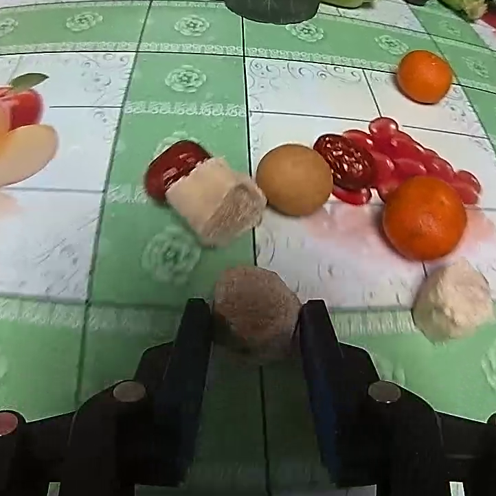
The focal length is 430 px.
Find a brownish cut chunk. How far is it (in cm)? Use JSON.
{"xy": [257, 323], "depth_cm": 11.1}
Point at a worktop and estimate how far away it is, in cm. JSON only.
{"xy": [190, 53], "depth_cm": 21.5}
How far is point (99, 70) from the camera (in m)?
0.20
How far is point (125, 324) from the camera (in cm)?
13.2
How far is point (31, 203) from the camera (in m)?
0.15
